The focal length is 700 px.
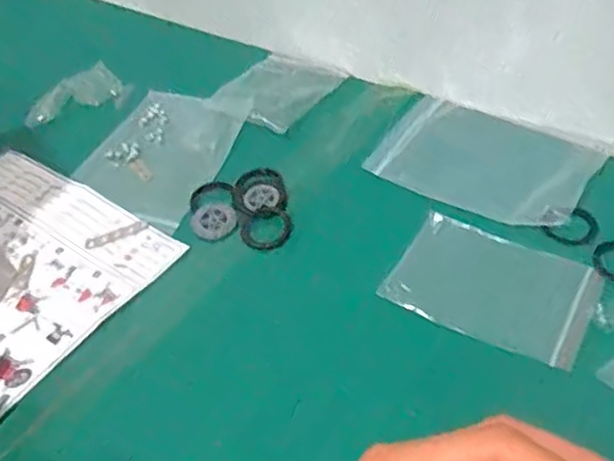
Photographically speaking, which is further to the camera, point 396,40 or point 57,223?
point 396,40

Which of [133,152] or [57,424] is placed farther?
[133,152]

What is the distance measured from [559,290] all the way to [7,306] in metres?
0.377

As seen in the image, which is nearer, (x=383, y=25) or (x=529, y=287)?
(x=529, y=287)

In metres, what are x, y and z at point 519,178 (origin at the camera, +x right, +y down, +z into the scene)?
(0.161, -0.039, 0.524)

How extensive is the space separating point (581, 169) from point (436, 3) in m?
0.186

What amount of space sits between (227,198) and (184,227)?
0.044 meters

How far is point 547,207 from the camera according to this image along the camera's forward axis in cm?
50.1

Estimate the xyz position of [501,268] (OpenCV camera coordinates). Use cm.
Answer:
(13.2, 2.6, 46.8)

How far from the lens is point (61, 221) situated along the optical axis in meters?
0.545

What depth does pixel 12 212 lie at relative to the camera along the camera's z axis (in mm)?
566

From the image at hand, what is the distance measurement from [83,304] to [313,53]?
322 mm

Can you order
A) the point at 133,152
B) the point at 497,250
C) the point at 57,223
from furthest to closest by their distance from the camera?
the point at 133,152, the point at 57,223, the point at 497,250

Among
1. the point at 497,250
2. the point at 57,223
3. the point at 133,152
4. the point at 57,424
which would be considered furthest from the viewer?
the point at 133,152

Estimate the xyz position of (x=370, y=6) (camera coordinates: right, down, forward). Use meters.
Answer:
(0.056, -0.196, 0.607)

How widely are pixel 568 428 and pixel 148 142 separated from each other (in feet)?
1.368

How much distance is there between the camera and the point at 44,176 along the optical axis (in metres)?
0.582

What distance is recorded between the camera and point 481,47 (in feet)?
1.894

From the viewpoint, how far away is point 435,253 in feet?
1.573

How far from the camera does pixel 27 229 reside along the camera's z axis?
0.544 m

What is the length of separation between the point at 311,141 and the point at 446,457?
14.74 inches

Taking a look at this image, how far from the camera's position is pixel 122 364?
0.449m

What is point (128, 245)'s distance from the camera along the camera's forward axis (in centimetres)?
52.9
